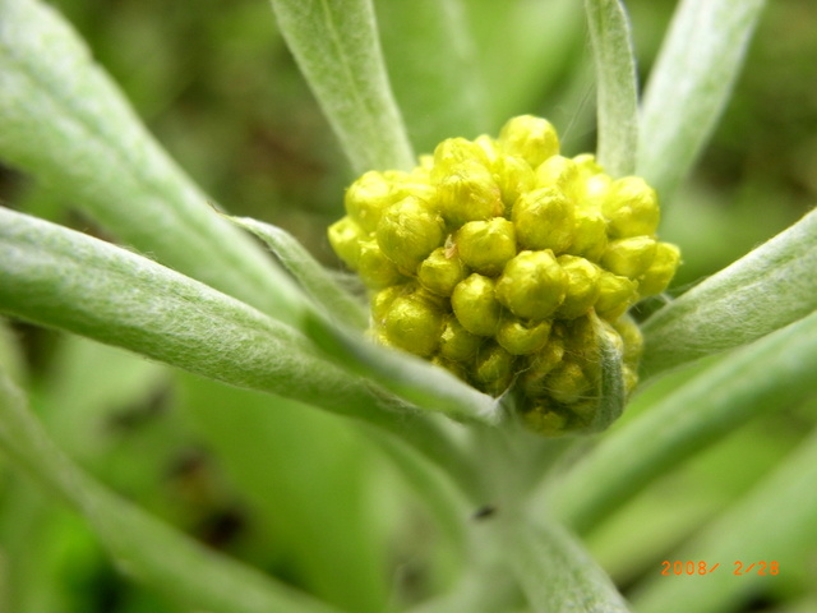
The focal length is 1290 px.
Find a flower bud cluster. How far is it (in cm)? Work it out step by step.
Pixel: (508, 264)
Opposite edges: (345, 203), (638, 331)
Size in the image = √((638 − 345)² + (331 − 203)²) = 320 px
Actual size ≈ 1.3 cm
Depth = focal length × actual size / size in the image = 1290 × 1.3 / 320 = 5.2 cm
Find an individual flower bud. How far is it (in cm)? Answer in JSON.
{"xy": [409, 233], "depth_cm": 5.0}
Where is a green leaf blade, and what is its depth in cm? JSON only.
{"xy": [308, 272], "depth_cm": 5.1}
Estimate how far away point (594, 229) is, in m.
0.051
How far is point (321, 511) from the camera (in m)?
0.076
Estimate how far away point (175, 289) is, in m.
0.047
